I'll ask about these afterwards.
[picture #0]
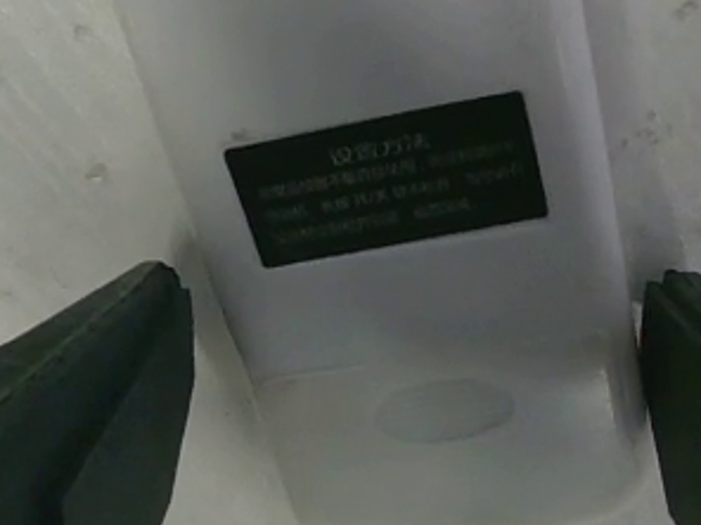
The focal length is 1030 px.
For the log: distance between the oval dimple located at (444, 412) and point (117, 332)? 1.8 inches
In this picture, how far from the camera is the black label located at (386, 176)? 4.9 inches
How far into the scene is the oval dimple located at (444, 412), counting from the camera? 5.5 inches
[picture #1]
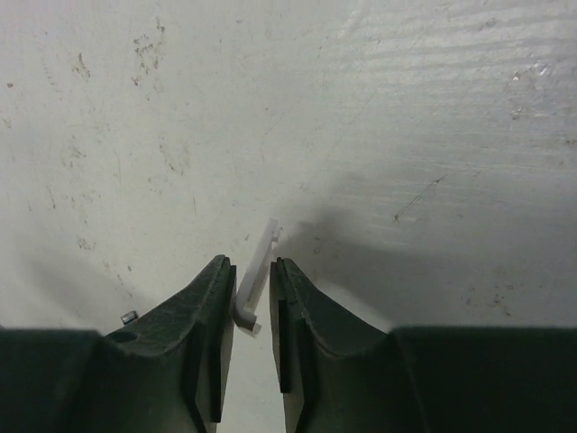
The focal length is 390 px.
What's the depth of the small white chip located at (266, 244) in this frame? 5.9 inches
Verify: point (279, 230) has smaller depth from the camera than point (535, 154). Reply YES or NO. NO
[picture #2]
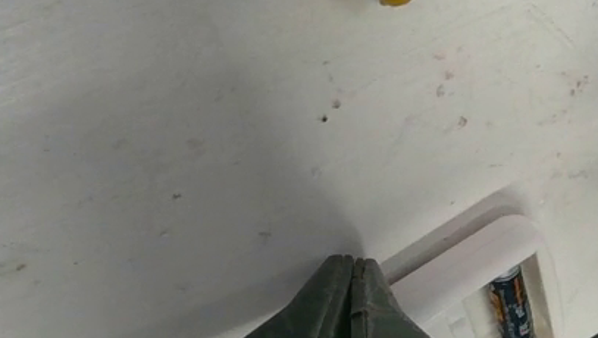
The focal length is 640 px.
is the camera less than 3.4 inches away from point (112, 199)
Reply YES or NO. NO
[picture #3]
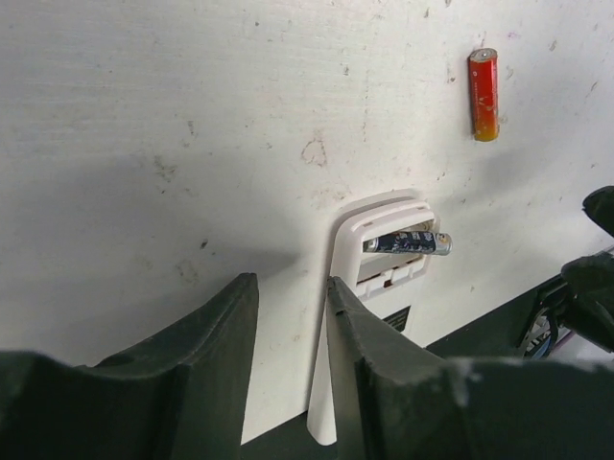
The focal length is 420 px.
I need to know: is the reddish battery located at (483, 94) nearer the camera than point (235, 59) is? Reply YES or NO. NO
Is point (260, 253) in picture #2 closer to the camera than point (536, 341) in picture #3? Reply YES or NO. YES
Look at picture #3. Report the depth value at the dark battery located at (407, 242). 6.8 inches
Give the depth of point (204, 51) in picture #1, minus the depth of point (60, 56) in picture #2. 2.0 inches
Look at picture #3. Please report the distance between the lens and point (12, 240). 3.9 inches
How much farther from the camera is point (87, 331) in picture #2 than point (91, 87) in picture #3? 1.5 inches
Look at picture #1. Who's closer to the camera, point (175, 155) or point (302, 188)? point (302, 188)
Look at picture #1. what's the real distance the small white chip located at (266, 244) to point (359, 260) 1.4 inches
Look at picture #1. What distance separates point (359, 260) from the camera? 5.6 inches
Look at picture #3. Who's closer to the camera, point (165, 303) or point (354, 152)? point (165, 303)
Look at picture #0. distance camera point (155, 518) 5.5 inches
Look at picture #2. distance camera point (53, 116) 4.3 inches
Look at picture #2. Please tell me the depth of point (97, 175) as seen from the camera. 4.6 inches
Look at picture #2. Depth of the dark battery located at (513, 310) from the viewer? 6.4 inches
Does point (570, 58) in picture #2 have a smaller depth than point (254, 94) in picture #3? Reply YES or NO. NO
